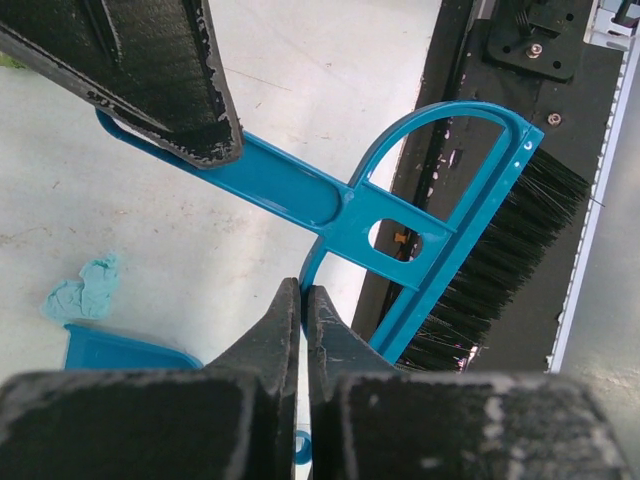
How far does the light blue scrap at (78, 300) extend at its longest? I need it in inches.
Maybe 2.1 inches.
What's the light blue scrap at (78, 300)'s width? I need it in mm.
About 31 millimetres, judging by the image.
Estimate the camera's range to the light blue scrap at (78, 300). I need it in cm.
Somewhere near 29.0 centimetres.
